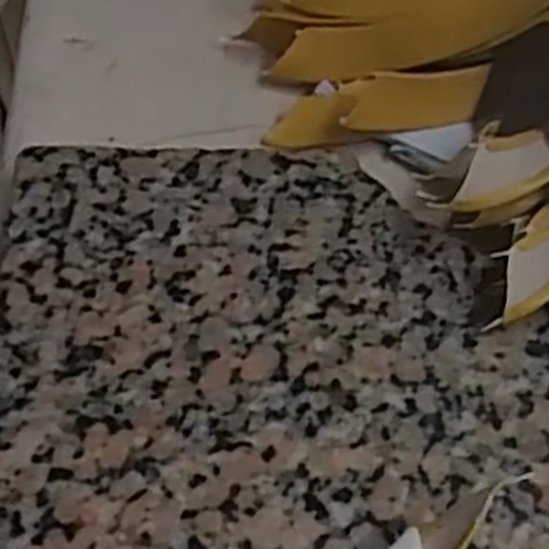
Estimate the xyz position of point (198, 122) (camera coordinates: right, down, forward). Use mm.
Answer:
(-33, -66, 430)

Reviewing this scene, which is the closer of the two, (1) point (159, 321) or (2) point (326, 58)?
(1) point (159, 321)

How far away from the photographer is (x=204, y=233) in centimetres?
36.6

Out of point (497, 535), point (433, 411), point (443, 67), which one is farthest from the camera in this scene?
point (443, 67)

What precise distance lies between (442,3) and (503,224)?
0.117m

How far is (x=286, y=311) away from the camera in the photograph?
34.3 cm

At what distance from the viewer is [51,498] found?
0.291 meters

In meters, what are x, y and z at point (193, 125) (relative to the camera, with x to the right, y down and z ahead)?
(-0.034, -0.064, 0.429)

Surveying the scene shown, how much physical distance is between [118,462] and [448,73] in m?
0.230

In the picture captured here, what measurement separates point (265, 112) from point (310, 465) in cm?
19.3

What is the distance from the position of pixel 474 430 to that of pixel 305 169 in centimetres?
13.5

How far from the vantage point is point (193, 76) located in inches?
18.16

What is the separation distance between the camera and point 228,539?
0.285 metres

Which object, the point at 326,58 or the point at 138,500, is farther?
the point at 326,58

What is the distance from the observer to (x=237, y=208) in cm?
37.7

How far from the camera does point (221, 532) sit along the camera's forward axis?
0.286 metres

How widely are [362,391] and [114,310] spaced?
9.0 cm

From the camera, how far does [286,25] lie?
0.454 metres

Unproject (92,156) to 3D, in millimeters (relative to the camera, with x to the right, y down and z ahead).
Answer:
(-71, -46, 389)

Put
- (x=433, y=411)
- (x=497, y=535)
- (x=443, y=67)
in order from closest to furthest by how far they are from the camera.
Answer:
(x=497, y=535) < (x=433, y=411) < (x=443, y=67)

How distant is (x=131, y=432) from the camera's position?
30.7cm

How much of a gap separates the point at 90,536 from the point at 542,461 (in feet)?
0.473
